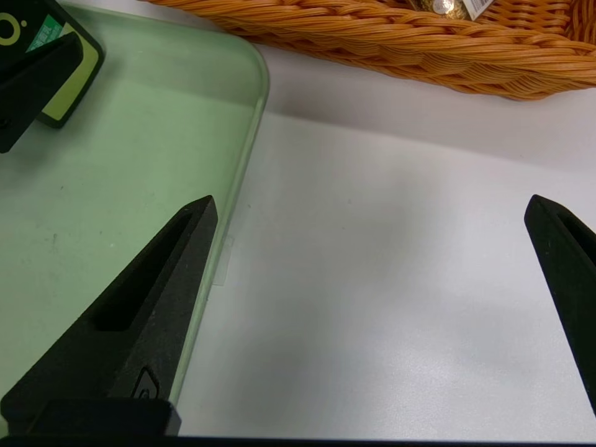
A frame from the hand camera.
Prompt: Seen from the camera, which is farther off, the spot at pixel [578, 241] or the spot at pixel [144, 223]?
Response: The spot at pixel [144, 223] is the farther one.

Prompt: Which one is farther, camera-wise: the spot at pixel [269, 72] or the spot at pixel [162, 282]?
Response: Probably the spot at pixel [269, 72].

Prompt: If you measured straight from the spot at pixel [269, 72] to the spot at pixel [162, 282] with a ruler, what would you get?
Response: I get 8.7 inches.

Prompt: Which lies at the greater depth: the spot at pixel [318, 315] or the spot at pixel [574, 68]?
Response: The spot at pixel [318, 315] is deeper.

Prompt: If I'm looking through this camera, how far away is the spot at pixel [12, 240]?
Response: 10.7 inches or so.

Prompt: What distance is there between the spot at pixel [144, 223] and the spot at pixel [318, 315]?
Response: Around 4.9 inches, point to point.

